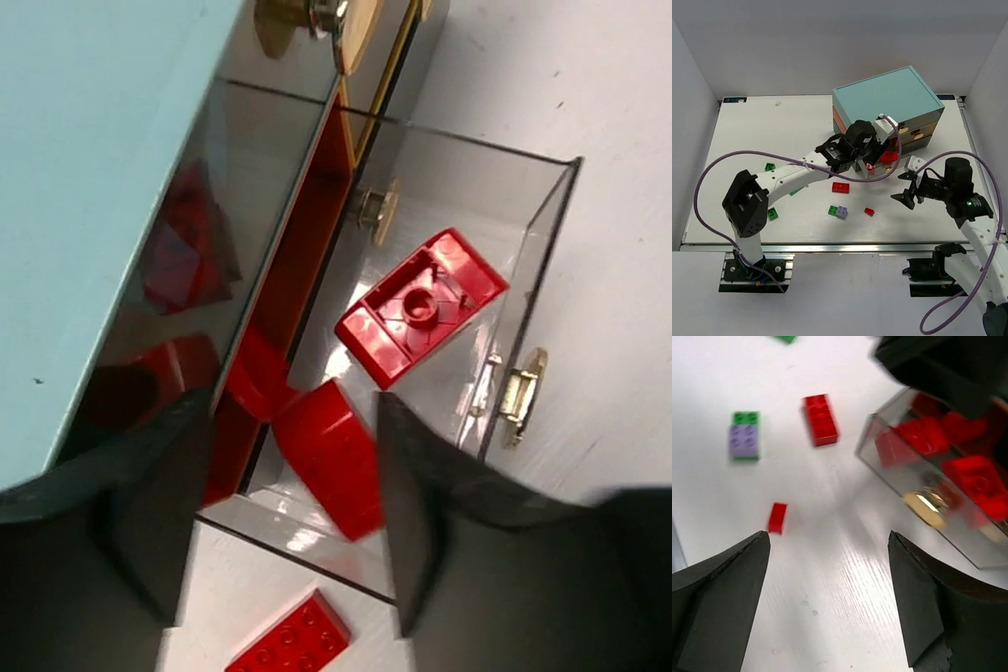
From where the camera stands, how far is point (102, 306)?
0.106 m

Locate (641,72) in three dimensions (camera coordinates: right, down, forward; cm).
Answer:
(18.9, -16.4, 34.8)

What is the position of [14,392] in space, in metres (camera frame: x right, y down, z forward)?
(-0.063, 0.011, 0.104)

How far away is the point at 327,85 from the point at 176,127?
93 mm

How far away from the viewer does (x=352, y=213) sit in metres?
0.297

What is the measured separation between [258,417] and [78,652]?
155 millimetres

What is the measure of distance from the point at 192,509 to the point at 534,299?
126 mm

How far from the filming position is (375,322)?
0.677 feet

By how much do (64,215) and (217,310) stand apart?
0.186ft

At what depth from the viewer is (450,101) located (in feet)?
1.174

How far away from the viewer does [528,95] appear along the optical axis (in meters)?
0.353

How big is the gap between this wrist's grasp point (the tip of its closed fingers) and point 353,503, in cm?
8.6

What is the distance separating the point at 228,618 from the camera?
315 millimetres

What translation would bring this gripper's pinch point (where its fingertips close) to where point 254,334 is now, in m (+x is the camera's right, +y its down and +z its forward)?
(-0.023, -0.018, 0.084)

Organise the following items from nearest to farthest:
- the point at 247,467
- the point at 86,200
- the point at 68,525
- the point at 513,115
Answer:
the point at 68,525 < the point at 86,200 < the point at 247,467 < the point at 513,115

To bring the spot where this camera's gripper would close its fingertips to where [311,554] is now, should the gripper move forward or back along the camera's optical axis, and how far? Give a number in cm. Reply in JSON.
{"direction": "forward", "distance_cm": 4.3}

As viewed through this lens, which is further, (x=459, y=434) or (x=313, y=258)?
(x=459, y=434)

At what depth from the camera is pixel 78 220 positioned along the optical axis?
11.1 cm

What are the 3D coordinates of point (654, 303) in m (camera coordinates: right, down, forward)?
(0.182, -0.018, 0.321)

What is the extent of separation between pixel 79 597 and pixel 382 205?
25.5 centimetres

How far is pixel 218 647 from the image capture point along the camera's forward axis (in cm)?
31.3

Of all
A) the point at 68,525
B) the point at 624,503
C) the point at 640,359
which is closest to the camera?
the point at 624,503

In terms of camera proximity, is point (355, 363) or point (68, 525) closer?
point (68, 525)

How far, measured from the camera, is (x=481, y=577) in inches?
2.35

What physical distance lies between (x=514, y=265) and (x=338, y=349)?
0.118 metres

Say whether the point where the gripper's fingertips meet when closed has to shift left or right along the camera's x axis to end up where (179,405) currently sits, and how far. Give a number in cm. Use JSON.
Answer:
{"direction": "left", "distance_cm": 2.4}
